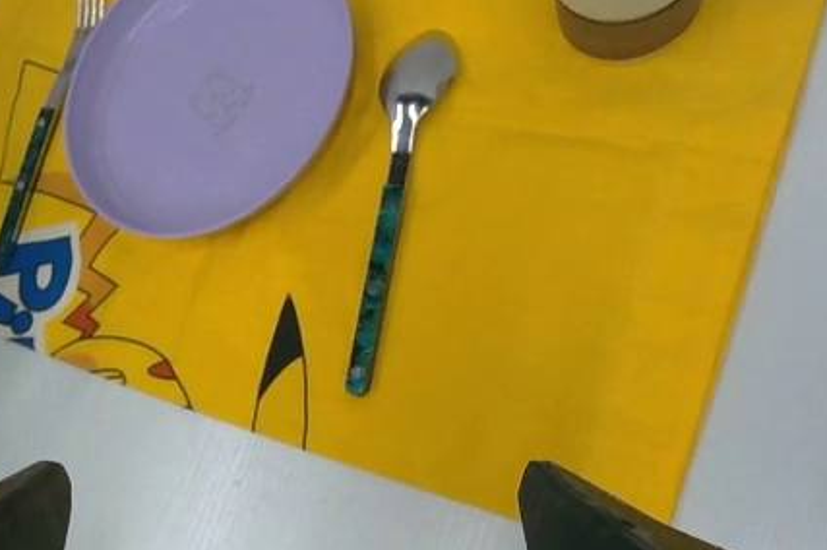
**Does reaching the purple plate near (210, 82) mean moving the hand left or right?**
left

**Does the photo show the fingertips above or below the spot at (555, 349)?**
below

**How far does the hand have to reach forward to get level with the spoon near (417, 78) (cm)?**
31.5 cm

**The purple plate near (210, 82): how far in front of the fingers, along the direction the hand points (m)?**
0.371 m

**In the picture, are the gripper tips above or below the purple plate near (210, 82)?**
below

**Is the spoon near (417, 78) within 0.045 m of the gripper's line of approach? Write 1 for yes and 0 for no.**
0

